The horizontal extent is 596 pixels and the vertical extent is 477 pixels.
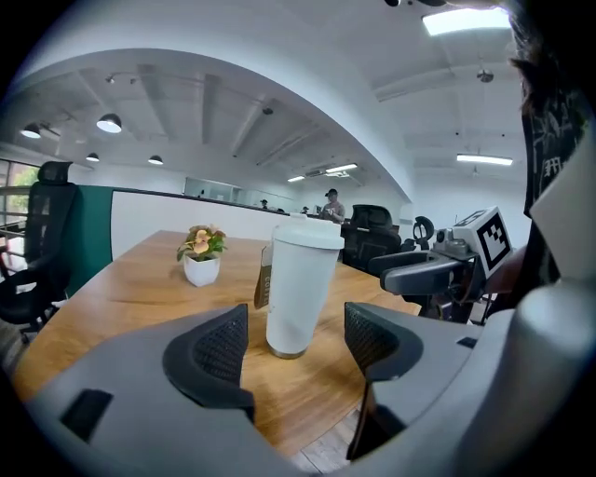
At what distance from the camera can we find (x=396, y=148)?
2469mm

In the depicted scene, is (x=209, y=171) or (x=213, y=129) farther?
(x=209, y=171)

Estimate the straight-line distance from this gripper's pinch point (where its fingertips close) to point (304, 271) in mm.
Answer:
43

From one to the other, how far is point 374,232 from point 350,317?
102.3 centimetres

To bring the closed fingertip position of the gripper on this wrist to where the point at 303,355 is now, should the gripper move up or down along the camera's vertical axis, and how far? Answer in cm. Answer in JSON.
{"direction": "down", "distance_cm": 12.8}

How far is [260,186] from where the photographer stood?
5355mm

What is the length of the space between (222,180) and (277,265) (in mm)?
5679

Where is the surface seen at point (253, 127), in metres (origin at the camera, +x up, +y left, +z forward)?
(3.183, 1.263, 3.332)

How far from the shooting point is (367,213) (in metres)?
0.975

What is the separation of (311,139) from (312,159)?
3.670ft

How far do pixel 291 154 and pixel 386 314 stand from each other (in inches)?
211.72

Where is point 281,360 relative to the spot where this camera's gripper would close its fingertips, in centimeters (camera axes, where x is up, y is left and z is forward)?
(-12.4, 3.1, 5.6)

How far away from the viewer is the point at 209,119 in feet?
9.614

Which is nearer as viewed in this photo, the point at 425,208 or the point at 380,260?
the point at 380,260

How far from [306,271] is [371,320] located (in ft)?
0.305

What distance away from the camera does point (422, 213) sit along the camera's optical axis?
3315 millimetres

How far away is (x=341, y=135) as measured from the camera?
5.175ft

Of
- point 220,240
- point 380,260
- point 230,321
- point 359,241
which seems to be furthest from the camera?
point 359,241

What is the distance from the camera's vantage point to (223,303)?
26.3cm

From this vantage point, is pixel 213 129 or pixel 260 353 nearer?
pixel 260 353

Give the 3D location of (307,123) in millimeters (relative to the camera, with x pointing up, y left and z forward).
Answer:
(2900, -252, 2982)

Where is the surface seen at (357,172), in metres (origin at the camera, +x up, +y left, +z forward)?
(2.266, -2.062, 4.431)

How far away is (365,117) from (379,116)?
2.163 feet

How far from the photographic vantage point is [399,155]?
2.585 meters

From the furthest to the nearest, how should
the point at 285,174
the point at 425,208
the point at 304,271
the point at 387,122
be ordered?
1. the point at 285,174
2. the point at 425,208
3. the point at 387,122
4. the point at 304,271

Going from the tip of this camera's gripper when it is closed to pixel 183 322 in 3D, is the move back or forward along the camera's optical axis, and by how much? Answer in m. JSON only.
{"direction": "back", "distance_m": 0.061}

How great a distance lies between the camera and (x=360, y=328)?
0.068m
